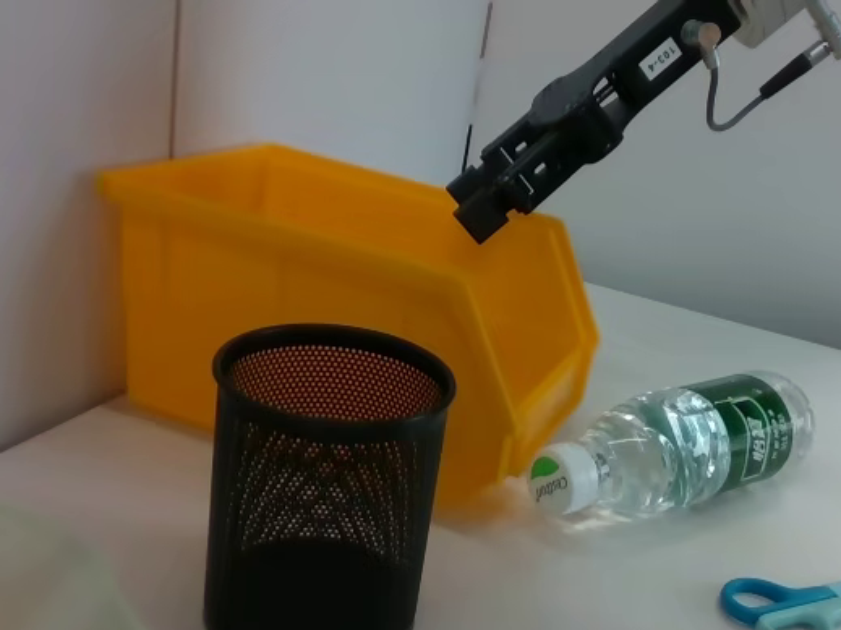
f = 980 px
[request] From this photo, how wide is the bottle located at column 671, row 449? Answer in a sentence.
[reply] A gripper closing on the bottle located at column 671, row 449 needs an opening of about 5.9 centimetres.
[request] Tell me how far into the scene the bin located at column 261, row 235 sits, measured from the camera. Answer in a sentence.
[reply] The camera sees the bin located at column 261, row 235 at a depth of 43.1 centimetres.
